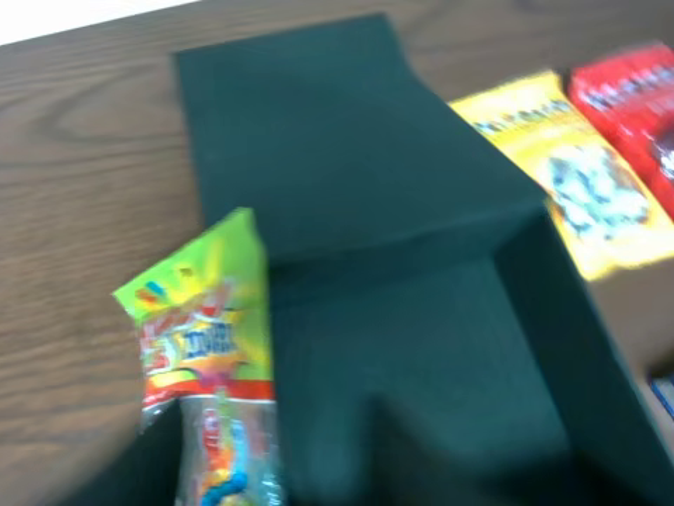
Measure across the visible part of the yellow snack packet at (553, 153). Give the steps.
Real size ≈ 16.7 cm
Opposite edges: (501, 85), (639, 264)
Size in the image = √((639 - 501)² + (264 - 85)²) = 226 px
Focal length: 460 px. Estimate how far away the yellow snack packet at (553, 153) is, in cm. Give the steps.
Depth = focal length × real size / size in the image = 460 × 16.7 / 226 = 34.0 cm
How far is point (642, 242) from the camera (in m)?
0.315
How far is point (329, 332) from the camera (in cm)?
31.4
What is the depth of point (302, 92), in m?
0.383
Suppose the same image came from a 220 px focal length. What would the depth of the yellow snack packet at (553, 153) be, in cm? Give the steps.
Depth = focal length × real size / size in the image = 220 × 16.7 / 226 = 16.3 cm
